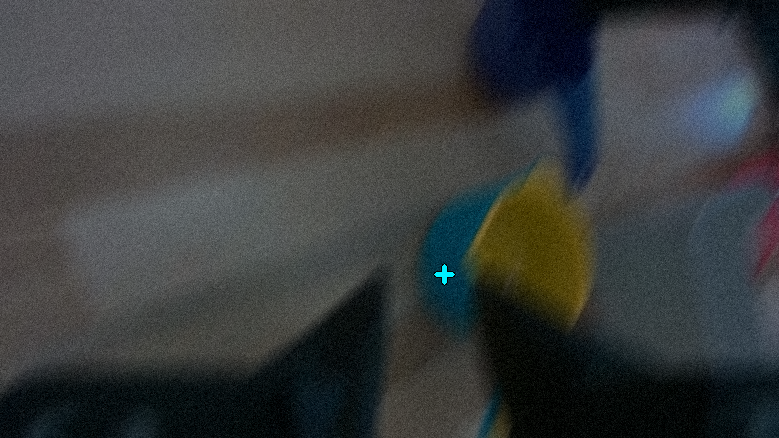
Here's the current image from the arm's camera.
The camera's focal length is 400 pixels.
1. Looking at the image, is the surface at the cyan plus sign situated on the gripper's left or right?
right
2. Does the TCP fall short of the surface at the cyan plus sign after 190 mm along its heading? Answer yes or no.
No.
